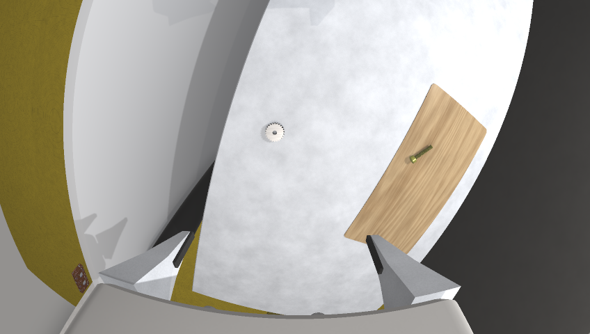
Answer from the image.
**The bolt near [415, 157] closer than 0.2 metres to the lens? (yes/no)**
No.

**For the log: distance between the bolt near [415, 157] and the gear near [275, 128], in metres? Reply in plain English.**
That's roughly 0.270 metres.

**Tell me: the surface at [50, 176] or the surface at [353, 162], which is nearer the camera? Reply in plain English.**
Closer: the surface at [353, 162]

